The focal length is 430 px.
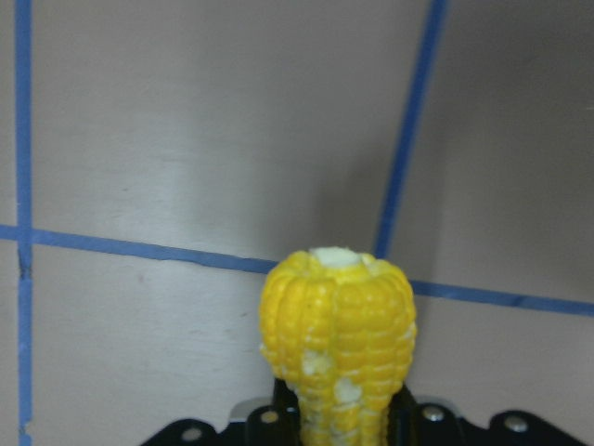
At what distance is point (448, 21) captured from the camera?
253 millimetres

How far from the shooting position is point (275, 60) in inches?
10.18

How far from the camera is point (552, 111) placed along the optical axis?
10.46 inches

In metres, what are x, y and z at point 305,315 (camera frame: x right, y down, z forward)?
(0.002, 0.025, 0.119)

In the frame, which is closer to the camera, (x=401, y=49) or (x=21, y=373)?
(x=401, y=49)

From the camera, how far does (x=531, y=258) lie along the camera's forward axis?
0.289 meters

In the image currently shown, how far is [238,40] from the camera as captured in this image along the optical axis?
0.255 metres

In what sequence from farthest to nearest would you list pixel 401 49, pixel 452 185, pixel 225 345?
pixel 225 345 → pixel 452 185 → pixel 401 49

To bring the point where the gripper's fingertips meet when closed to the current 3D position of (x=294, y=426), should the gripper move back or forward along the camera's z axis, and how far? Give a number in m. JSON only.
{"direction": "back", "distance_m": 0.048}

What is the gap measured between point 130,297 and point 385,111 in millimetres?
210

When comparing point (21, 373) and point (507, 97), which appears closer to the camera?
point (507, 97)

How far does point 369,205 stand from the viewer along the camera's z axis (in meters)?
0.281

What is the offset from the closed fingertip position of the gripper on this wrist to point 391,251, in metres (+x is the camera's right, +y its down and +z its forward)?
(0.049, -0.040, 0.128)

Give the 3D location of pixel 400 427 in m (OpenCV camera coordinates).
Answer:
(0.026, 0.051, 0.109)

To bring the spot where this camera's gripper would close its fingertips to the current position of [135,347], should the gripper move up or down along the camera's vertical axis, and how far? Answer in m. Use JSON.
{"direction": "down", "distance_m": 0.030}

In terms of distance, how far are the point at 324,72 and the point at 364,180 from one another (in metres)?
0.071

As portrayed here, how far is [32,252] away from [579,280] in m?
0.371

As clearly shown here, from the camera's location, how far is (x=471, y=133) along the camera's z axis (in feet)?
0.883

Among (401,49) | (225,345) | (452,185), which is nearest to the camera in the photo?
(401,49)

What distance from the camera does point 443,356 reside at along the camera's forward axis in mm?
308

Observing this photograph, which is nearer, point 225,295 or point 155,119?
point 155,119

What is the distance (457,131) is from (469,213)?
0.177ft

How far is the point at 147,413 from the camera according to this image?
1.047ft

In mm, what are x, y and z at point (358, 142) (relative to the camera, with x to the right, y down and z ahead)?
(37, -52, 271)

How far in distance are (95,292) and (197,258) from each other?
0.249 feet

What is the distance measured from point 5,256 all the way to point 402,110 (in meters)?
0.279

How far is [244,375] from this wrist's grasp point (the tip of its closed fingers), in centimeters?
16.8
